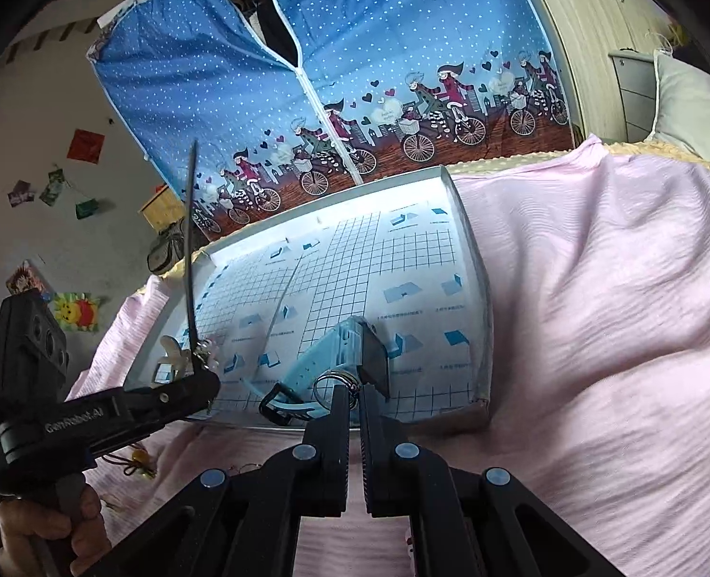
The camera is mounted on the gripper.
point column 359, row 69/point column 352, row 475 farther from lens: Point column 359, row 69.
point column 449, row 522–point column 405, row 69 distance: 91.2 cm.
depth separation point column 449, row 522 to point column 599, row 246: 9.0 cm.
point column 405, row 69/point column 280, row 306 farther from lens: Point column 405, row 69.
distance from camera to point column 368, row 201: 31.1 cm.
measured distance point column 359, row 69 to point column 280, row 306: 77.5 cm.
